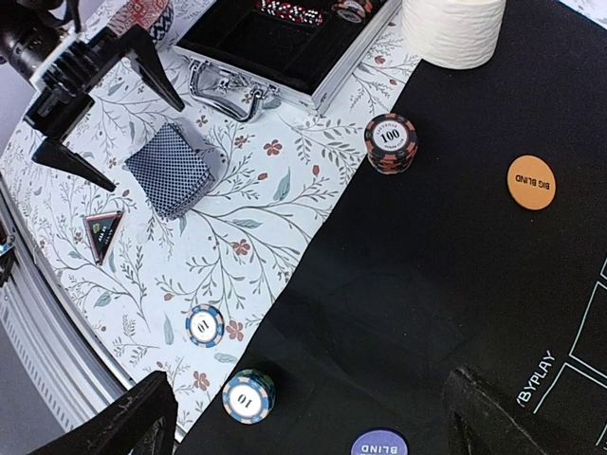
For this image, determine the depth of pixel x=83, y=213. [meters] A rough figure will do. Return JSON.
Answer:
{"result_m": 0.34}
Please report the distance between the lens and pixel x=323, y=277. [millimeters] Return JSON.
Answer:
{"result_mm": 255}
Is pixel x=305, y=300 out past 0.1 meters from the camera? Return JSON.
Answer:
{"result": true}
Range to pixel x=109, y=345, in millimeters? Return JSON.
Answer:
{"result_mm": 296}
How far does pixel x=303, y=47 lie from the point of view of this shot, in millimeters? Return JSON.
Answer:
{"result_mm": 290}
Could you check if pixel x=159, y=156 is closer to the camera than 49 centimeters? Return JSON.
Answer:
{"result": true}
